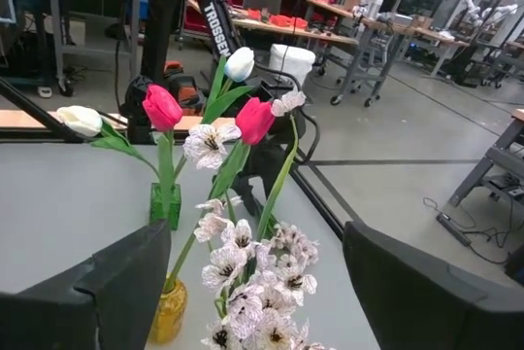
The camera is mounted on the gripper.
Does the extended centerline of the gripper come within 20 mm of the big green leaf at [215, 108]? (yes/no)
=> No
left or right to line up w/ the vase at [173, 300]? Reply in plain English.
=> To bring the tool in line with the vase at [173, 300], nudge it left.
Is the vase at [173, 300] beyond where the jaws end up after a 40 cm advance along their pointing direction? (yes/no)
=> No
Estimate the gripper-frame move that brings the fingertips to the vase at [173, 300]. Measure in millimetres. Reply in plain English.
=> In the gripper's frame, the offset from the fingertips to the vase at [173, 300] is 81 mm left, 223 mm down and 211 mm forward.
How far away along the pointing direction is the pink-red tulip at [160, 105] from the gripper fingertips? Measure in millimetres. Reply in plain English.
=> The pink-red tulip at [160, 105] lies ahead of the gripper tips, along the gripper axis, by 215 mm.
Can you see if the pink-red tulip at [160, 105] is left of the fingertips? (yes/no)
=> Yes
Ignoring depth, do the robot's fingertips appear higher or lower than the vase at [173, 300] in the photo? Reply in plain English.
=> In the photo, the robot's fingertips appear higher than the vase at [173, 300].
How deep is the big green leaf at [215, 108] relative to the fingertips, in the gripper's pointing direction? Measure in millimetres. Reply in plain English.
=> The approach-axis offset between the TCP and the big green leaf at [215, 108] is 391 mm.
